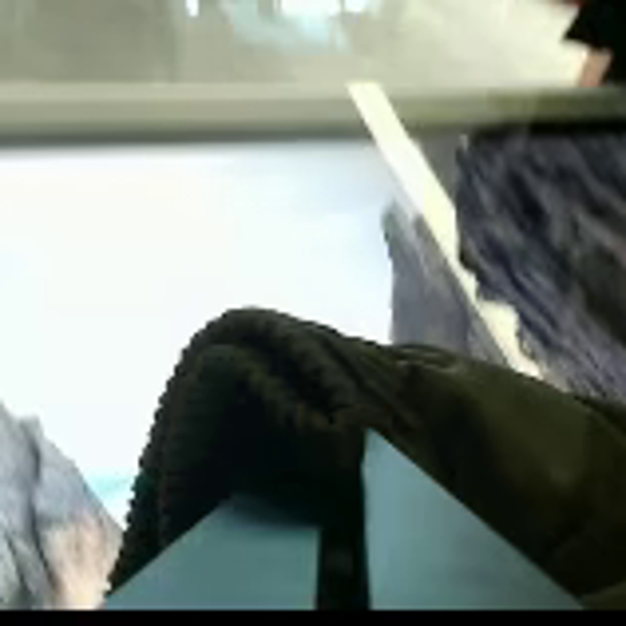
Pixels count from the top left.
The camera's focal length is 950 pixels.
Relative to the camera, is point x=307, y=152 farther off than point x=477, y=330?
Yes.
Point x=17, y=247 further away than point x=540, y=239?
No.
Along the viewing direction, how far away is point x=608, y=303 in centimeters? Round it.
97 centimeters.
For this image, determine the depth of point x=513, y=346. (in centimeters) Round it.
90 centimeters.
